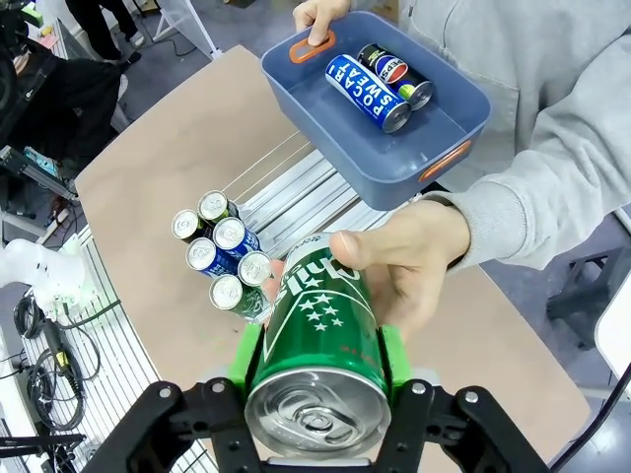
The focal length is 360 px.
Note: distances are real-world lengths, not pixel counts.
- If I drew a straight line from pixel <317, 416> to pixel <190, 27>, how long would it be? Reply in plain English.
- ~2.251 m
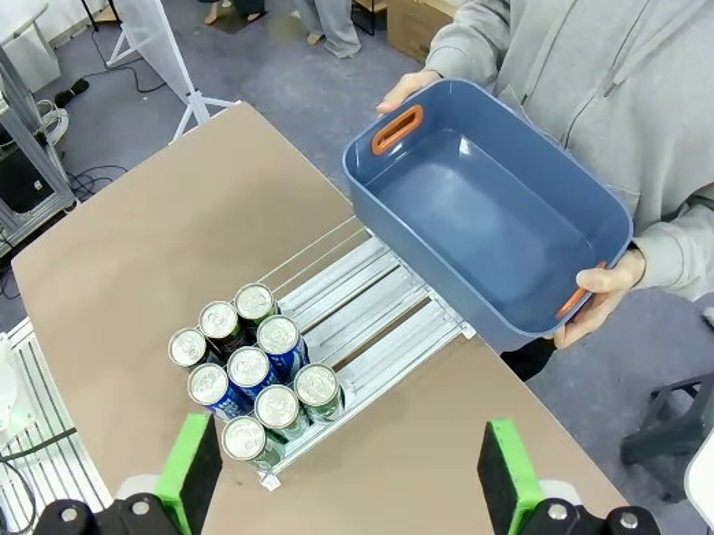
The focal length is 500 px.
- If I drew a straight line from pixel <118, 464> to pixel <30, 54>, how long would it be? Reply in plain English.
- ~2.635 m
